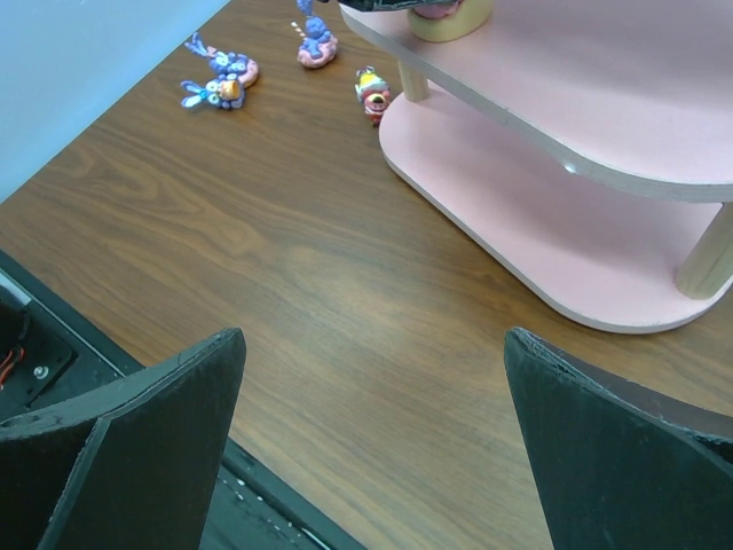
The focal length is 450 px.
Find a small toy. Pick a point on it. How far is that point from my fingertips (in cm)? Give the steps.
Where the fingertips would meet: pixel (371, 336), depth ≈ 14.9 cm
Small toy: pixel (372, 88), depth ≈ 56.1 cm
Ahead = object depth - fingertip depth = 56.1 - 14.9 = 41.2 cm
Right of the fingertips ≈ -0.2 cm
Down from the fingertips ≈ -25.9 cm
Distance = √(ahead² + right² + down²) = √(41.2² + (-0.2)² + (-25.9)²) = 48.7 cm
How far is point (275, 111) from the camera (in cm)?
63.6
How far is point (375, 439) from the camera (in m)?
0.38
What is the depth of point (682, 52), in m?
0.26
